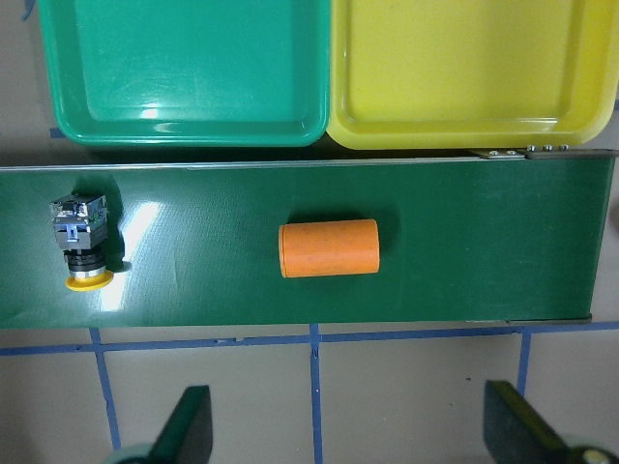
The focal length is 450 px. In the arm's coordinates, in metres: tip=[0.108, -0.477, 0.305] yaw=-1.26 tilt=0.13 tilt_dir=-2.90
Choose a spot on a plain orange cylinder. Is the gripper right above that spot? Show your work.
Plain orange cylinder: at (338, 246)
Going straight down, the gripper lands at: (328, 240)
Gap right in the picture ≈ 0.008 m
Gap up in the picture ≈ -0.006 m
Picture right, in the arm's axes = (cos(yaw), sin(yaw)) = (cos(-1.26), sin(-1.26)) = (0.306, -0.952)
Picture up, in the arm's axes = (-sin(yaw), cos(yaw)) = (0.952, 0.306)
Move = gap right × picture right + gap up × picture up = 0.008 × (0.306, -0.952) + (-0.006) × (0.952, 0.306) = (-0.003, -0.009) m
Target = tip + move = (0.108, -0.477) + (-0.003, -0.009) = (0.105, -0.486) m
Distance to move = √((-0.003)² + (-0.009)²) = 0.009 m
Lined up (within 0.02 m)? 0.009 < 0.02, so yes
